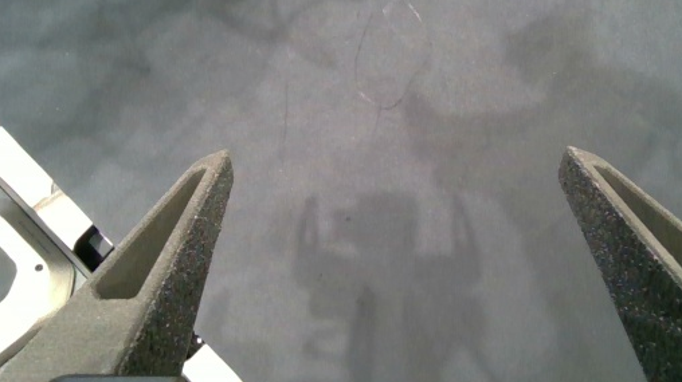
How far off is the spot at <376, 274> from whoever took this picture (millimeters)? The depth is 310 millimeters.
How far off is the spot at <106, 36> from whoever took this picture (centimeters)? Estimated at 33.6 centimeters.
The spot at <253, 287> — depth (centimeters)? About 32.1 centimeters.
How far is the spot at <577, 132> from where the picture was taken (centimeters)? Somewhere near 29.3 centimeters.
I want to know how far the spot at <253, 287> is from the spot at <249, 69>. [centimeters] Approximately 16.0 centimeters.
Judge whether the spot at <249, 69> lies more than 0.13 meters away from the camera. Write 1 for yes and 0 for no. 1
